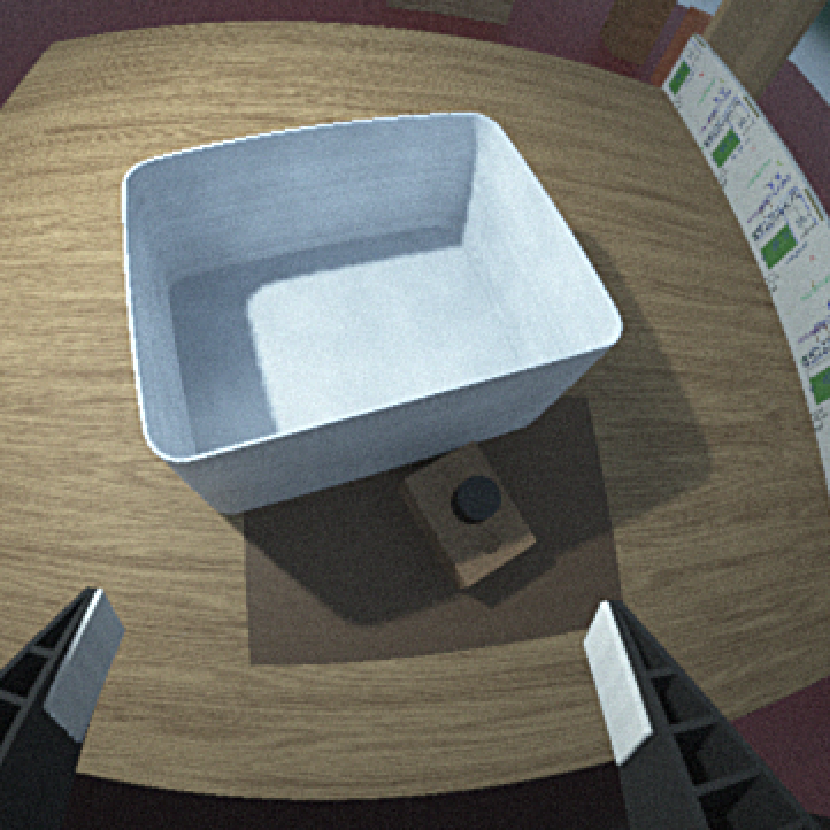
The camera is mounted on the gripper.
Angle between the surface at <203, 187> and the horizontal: 90 degrees
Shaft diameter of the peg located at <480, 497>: 37 mm
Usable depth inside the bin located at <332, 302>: 168 mm
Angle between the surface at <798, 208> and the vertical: 1 degree
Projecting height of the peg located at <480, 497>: 24 mm
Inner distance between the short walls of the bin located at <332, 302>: 331 mm
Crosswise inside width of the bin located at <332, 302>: 257 mm
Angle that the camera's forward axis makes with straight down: 23 degrees
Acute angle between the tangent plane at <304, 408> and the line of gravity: 90 degrees
